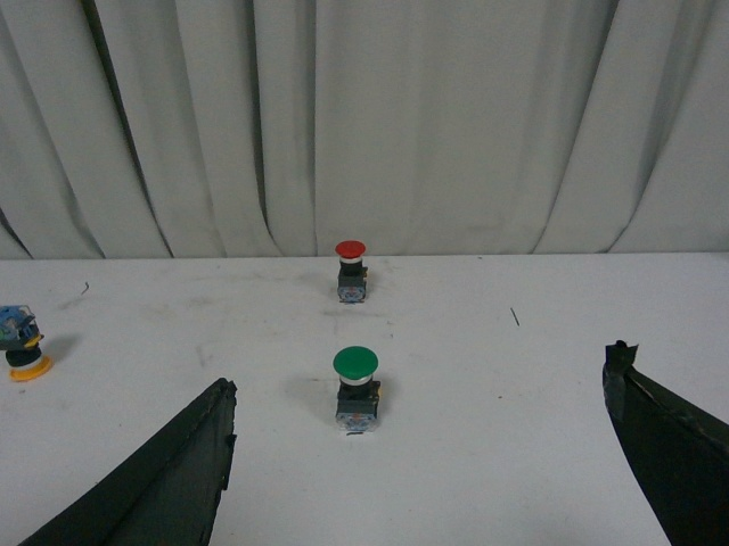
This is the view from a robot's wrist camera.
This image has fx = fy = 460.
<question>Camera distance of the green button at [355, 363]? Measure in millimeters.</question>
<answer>384 millimeters</answer>
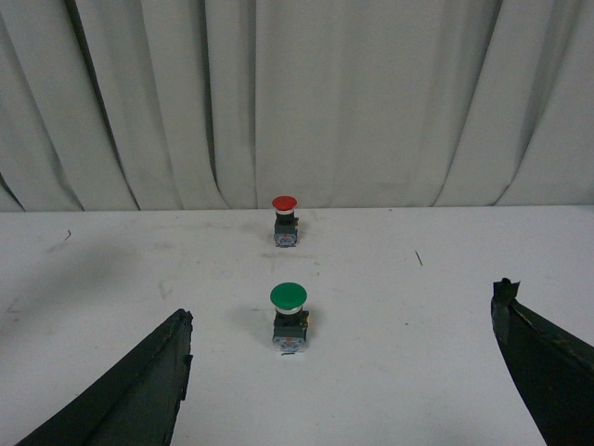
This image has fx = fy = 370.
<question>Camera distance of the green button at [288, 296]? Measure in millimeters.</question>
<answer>383 millimeters</answer>
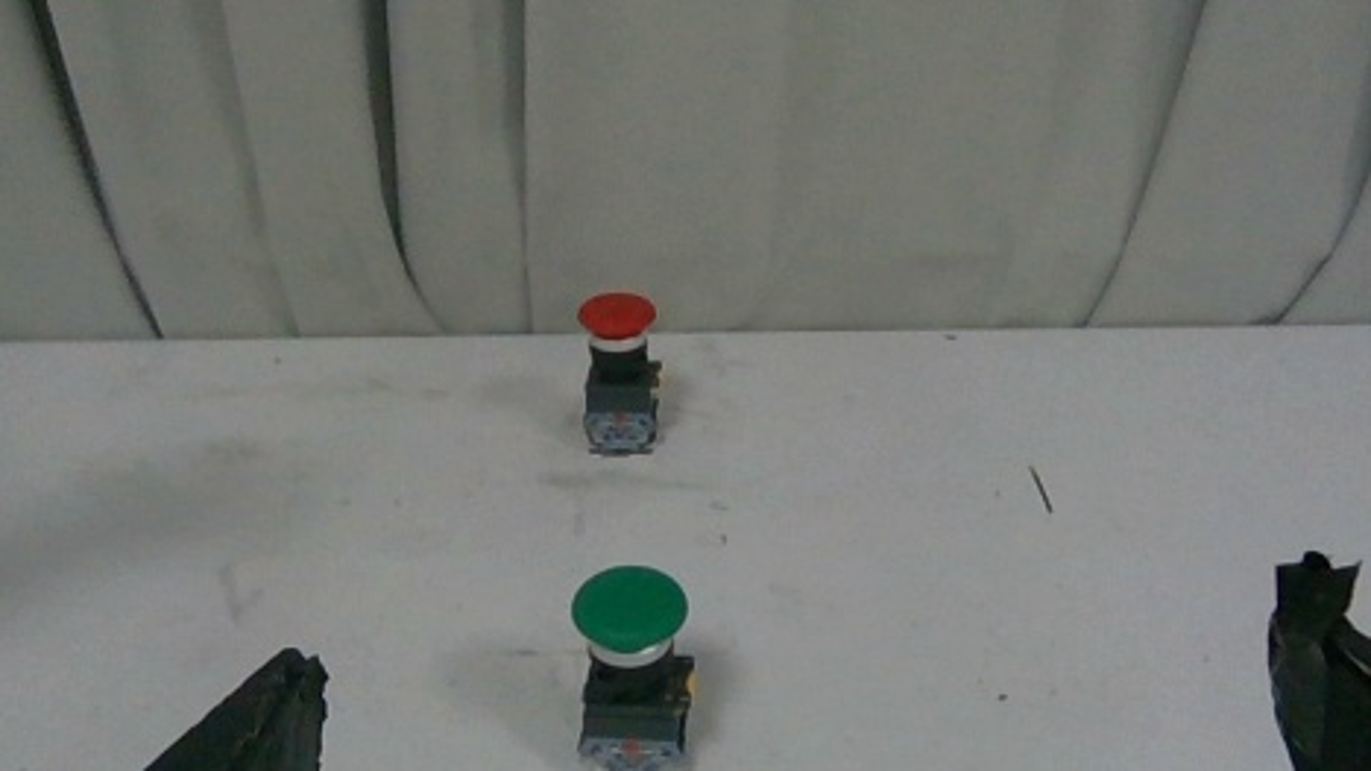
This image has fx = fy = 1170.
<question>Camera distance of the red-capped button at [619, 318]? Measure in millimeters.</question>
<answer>564 millimeters</answer>
